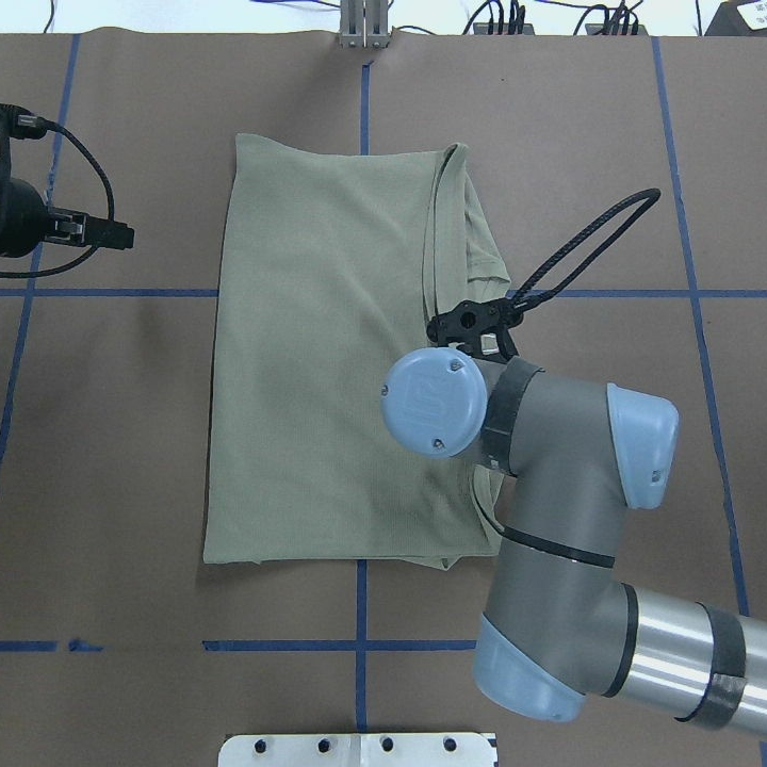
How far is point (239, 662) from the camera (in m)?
0.751
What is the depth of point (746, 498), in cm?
81.5
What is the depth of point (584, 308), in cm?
89.5
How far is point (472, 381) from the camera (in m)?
0.496
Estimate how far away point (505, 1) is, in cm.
112.2
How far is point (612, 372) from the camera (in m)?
0.868
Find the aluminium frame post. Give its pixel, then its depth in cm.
(363, 23), 99.1 cm
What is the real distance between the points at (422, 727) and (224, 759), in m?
0.191
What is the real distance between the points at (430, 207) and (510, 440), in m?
0.505
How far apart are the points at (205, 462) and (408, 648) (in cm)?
29.4
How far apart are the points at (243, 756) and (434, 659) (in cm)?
20.4
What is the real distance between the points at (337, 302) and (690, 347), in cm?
42.0
